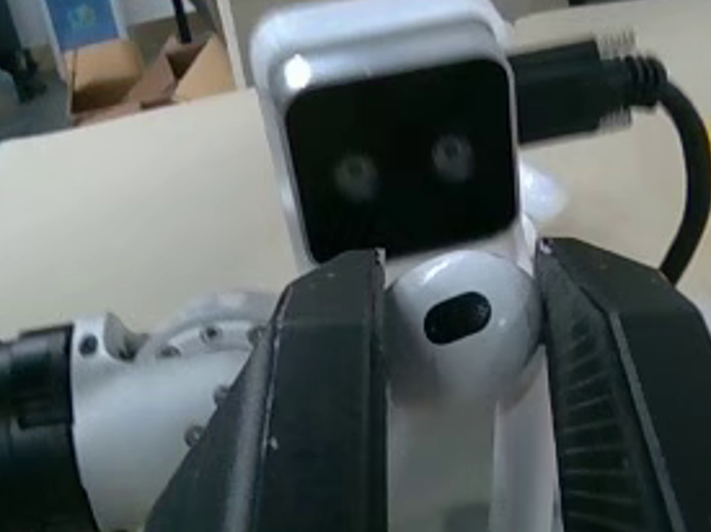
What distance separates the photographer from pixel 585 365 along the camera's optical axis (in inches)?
3.10

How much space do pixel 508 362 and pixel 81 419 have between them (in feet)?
0.55

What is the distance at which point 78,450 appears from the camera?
243 millimetres

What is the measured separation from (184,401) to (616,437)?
0.18 m

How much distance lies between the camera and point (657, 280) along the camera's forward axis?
0.08 m

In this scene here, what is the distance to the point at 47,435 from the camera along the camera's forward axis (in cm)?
24.4

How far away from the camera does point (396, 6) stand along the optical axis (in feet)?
0.58

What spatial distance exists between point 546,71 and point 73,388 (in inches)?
5.35

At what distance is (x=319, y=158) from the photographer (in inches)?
6.70

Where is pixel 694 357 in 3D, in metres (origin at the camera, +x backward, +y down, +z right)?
(-0.071, 0.006, 0.024)

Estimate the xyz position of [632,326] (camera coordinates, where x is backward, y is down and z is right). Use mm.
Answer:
(-74, 4, 21)

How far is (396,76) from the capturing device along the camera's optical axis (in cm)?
16.5

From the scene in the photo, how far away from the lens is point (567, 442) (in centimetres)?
8.2

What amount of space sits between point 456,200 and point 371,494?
0.12 metres

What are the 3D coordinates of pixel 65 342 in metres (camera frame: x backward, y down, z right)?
(-0.257, 0.019, -0.072)

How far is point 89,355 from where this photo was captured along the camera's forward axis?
0.832ft
